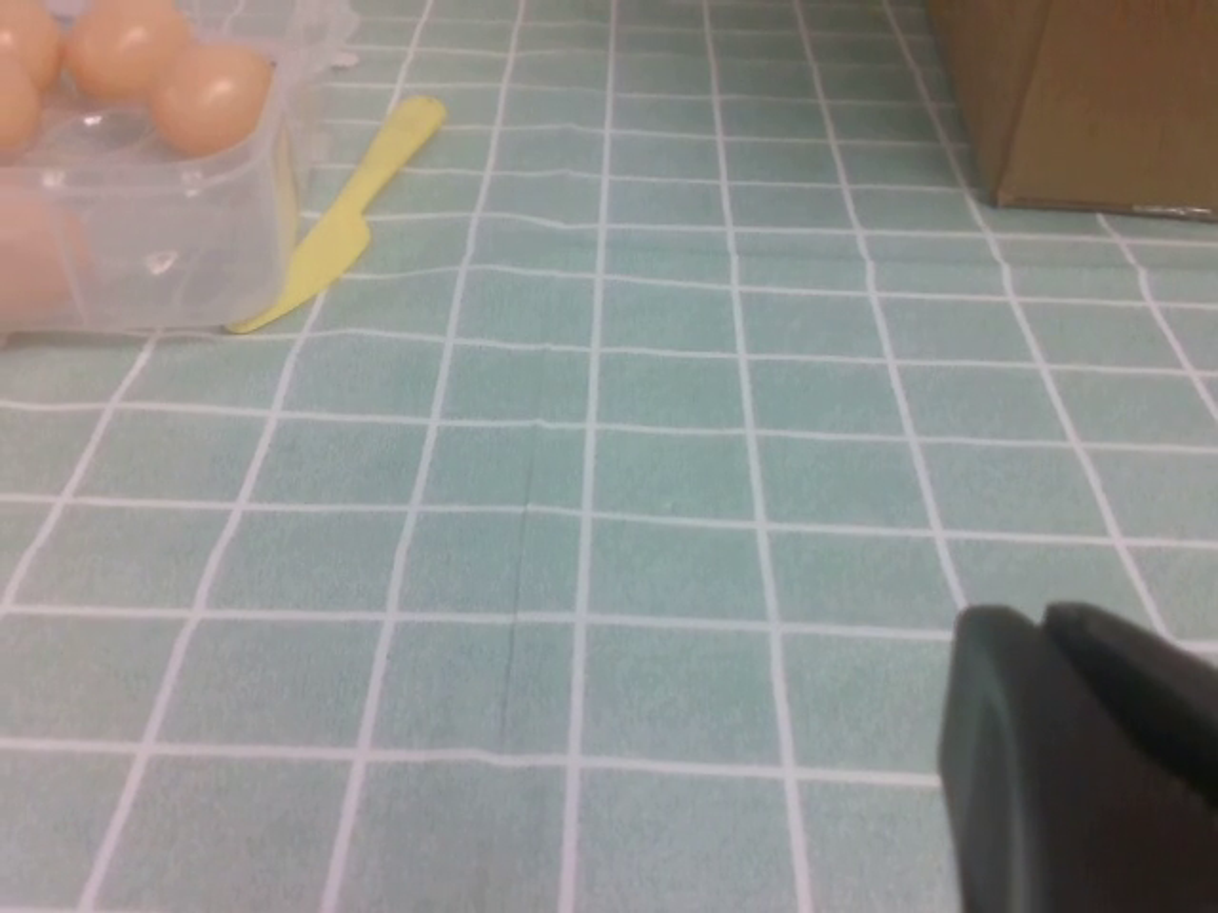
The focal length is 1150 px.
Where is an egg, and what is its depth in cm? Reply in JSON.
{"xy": [120, 46], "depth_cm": 45.4}
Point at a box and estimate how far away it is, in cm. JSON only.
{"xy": [1089, 96], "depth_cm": 40.3}
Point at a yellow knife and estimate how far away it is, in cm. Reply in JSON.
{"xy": [339, 236], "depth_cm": 41.7}
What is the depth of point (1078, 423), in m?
0.342
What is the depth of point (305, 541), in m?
0.305
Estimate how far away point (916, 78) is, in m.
0.527
